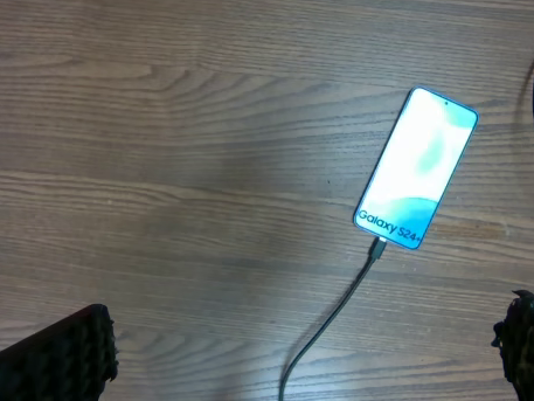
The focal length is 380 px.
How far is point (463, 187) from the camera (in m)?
0.401
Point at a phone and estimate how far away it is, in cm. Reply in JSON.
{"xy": [432, 131], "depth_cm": 38.9}
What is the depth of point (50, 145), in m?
0.398
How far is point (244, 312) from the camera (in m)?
0.408
